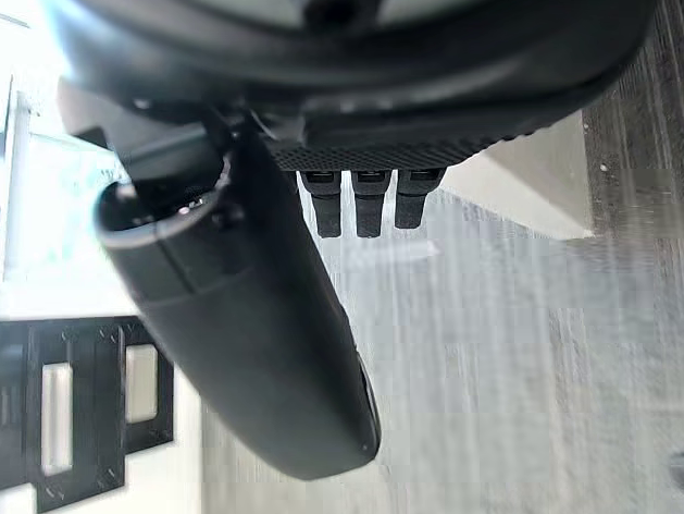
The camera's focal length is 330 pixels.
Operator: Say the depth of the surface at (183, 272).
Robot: The camera is 48 millimetres from the surface at (183, 272).
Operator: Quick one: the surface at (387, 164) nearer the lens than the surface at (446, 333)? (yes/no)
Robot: Yes.
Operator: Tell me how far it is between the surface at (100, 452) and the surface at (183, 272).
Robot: It comes to 1352 millimetres.
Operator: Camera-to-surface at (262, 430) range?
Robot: I'd estimate 63 millimetres.
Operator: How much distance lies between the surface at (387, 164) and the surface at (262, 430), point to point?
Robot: I get 71 millimetres.
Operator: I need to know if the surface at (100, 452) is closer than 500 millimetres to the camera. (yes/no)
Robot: No.
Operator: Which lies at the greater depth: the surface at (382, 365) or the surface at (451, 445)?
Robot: That's the surface at (382, 365).
